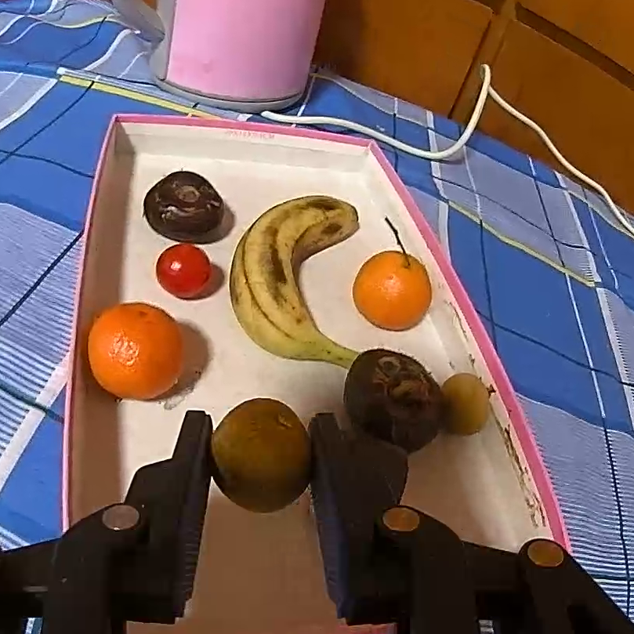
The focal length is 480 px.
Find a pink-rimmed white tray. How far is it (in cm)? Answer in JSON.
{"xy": [259, 603], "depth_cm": 14.6}
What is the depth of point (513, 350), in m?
0.266
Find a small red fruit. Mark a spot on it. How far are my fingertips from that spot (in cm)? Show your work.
Where the fingertips would meet: pixel (256, 423), depth ≈ 13.1 cm
Small red fruit: pixel (184, 270), depth ≈ 22.0 cm
Forward = object depth − fingertip depth = 22.0 − 13.1 = 8.9 cm
Right of the fingertips ≈ -3.3 cm
Down from the fingertips ≈ -4.7 cm
Distance = √(forward² + right² + down²) = √(8.9² + (-3.3)² + (-4.7)²) = 10.6 cm
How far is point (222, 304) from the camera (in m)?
0.235
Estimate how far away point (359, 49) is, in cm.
49.3
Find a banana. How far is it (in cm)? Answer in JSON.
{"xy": [267, 298], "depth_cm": 21.4}
